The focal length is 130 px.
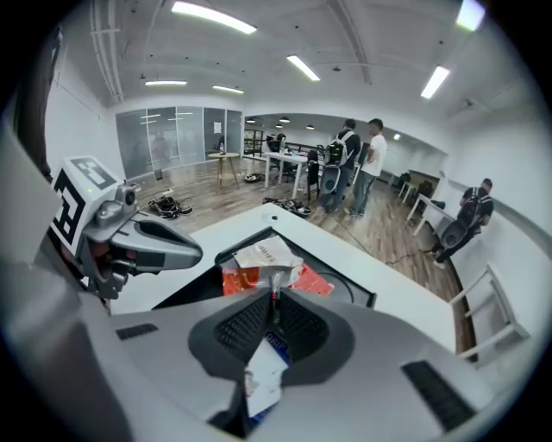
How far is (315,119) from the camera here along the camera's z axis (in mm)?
3727

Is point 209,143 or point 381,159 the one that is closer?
point 381,159

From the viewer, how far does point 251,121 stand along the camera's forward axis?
4.830 m

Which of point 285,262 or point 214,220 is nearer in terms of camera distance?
point 285,262

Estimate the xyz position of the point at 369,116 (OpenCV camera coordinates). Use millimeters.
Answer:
(2572, -2975, 2554)

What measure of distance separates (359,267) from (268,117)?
6.125m

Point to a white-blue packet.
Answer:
(262,380)

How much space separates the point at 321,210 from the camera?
225.8 cm

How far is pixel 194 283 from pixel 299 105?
523.9cm

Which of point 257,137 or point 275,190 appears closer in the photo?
point 275,190

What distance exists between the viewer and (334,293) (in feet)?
0.581

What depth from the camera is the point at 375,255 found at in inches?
57.02

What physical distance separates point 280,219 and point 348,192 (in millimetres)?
3502

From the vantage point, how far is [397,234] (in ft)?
6.224

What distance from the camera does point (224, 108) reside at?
4006mm

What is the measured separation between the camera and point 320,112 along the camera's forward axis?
3.238m

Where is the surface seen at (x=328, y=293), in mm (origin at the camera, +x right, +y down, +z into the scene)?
(73, 100, 167)

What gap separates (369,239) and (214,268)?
211.9 cm
